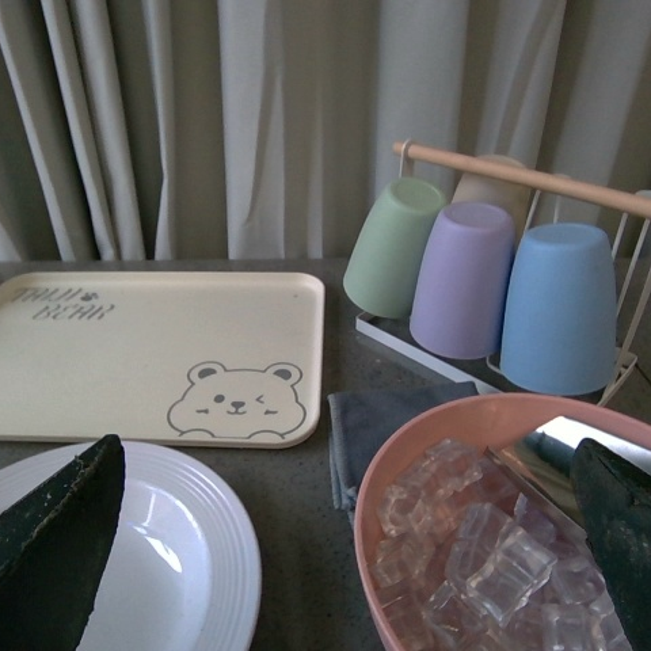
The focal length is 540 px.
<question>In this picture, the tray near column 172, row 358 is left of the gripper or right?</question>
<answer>left</answer>
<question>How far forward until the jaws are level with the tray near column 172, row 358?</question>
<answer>0.359 metres</answer>
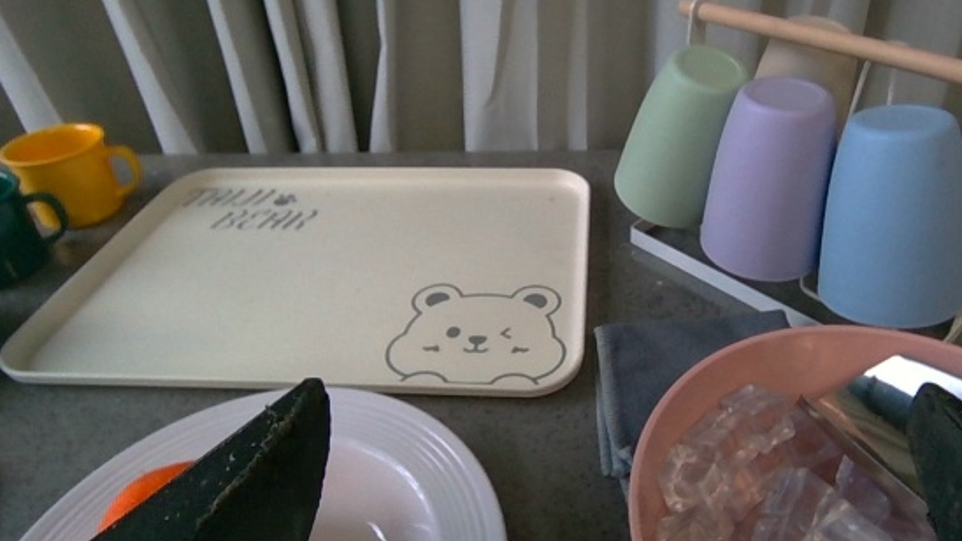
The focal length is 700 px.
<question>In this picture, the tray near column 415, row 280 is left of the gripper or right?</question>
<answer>left</answer>
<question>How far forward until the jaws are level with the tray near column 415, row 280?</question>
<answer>0.358 metres</answer>
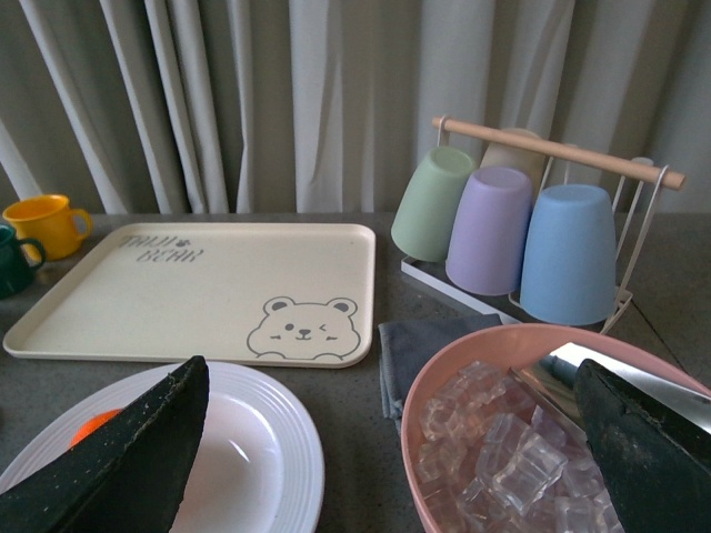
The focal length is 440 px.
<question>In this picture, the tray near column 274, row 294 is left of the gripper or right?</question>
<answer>left</answer>
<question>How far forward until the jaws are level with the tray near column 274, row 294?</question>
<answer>0.357 metres</answer>
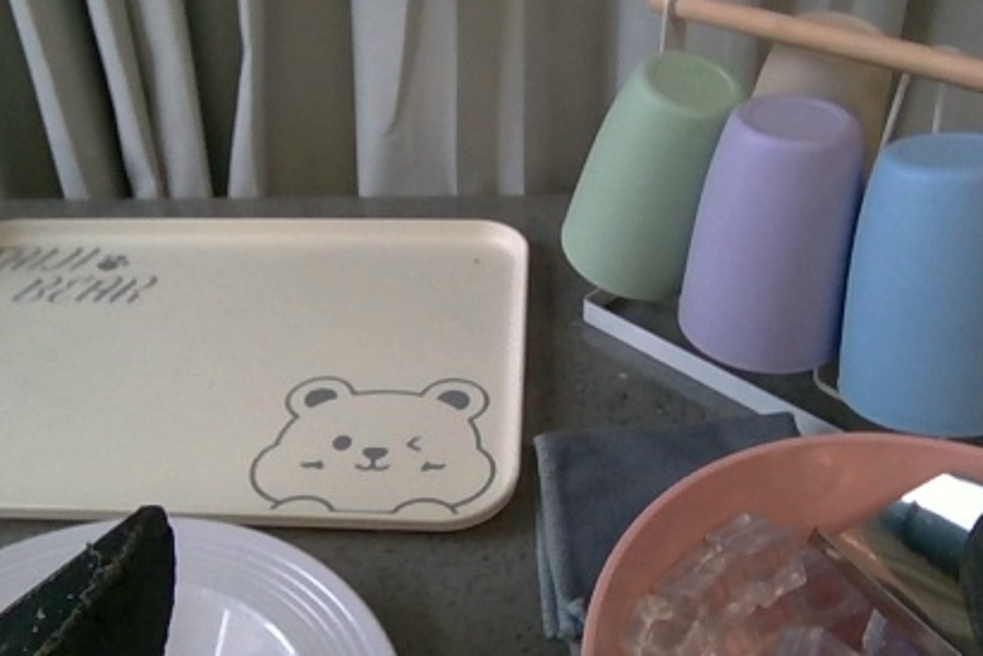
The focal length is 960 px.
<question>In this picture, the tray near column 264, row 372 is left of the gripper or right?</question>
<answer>left</answer>
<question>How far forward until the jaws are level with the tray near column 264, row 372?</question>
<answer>0.358 metres</answer>
